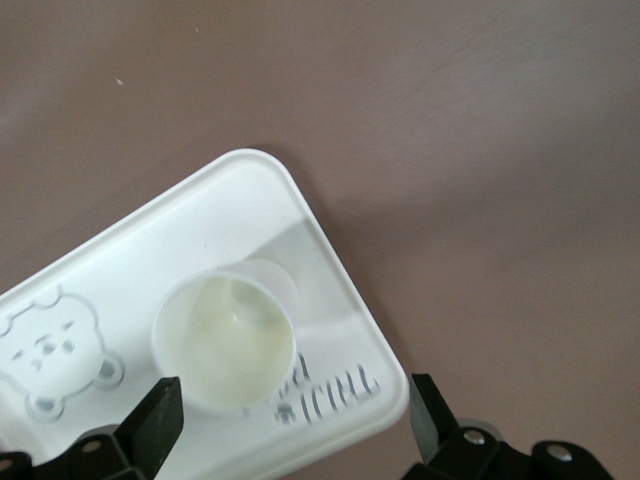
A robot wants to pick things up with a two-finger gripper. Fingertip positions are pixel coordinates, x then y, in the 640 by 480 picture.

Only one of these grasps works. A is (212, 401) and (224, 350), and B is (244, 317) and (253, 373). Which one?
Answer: A

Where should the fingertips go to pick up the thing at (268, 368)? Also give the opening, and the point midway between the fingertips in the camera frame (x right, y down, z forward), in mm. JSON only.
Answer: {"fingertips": [[205, 408], [210, 331]], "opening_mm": 62, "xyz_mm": [-84, 94, 282]}

